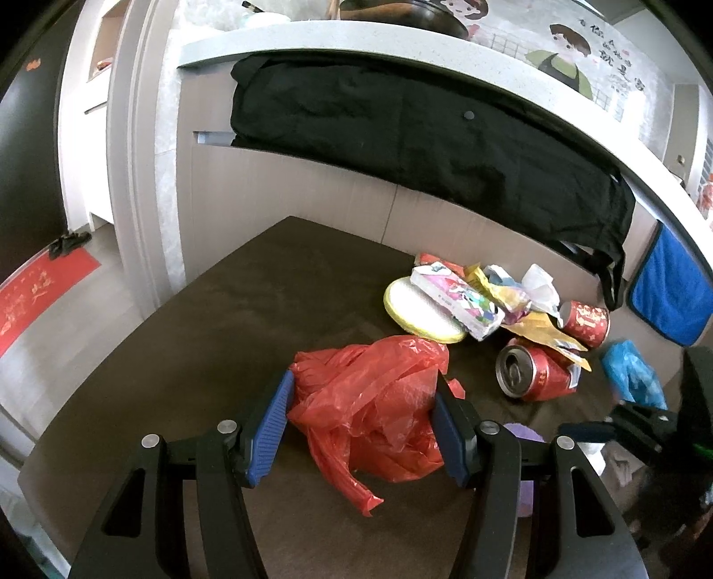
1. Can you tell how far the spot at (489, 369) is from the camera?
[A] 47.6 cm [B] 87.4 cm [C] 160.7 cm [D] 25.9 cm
[D] 25.9 cm
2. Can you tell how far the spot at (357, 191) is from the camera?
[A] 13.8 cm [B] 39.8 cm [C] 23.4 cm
[B] 39.8 cm
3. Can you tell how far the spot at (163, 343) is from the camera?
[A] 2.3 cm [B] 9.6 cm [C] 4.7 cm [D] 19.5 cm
[D] 19.5 cm
